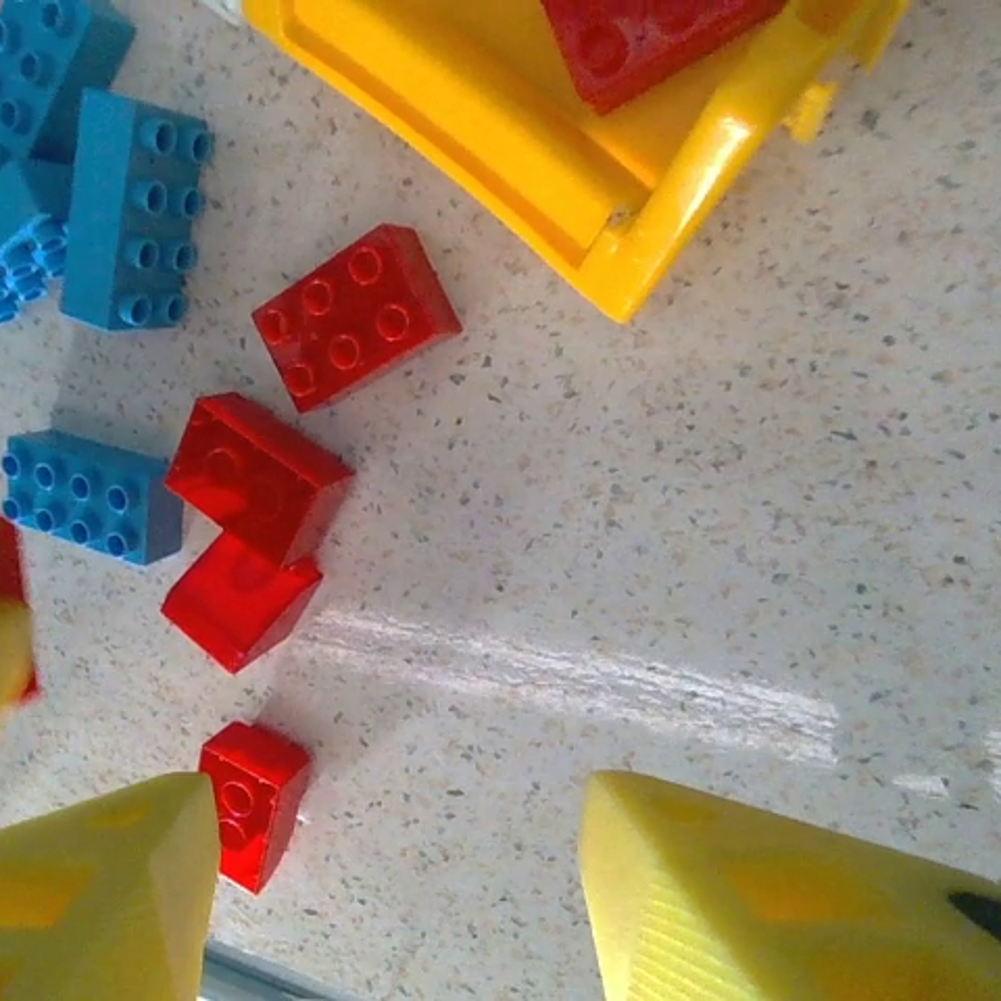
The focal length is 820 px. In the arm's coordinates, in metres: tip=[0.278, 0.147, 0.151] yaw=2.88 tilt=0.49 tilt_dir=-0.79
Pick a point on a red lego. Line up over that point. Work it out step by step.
Red lego: pixel (370, 307)
Spot straight below the gripper: (617, 532)
Offset right in the image ≈ -0.061 m
Offset up in the image ≈ 0.059 m
Image right, in the arm's axes = (cos(yaw), sin(yaw)) = (cos(2.88), sin(2.88)) = (-0.966, 0.259)
Image up, in the arm's axes = (-sin(yaw), cos(yaw)) = (-0.259, -0.966)
Move = offset right × image right + offset up × image up = -0.061 × (-0.966, 0.259) + 0.059 × (-0.259, -0.966) = (0.044, -0.073) m
Target = tip + move = (0.278, 0.147) + (0.044, -0.073) = (0.322, 0.074) m
Length of the move = √(0.044² + (-0.073)²) = 0.085 m
Already lined up (within 0.02 m)? 0.085 ≥ 0.02, so no
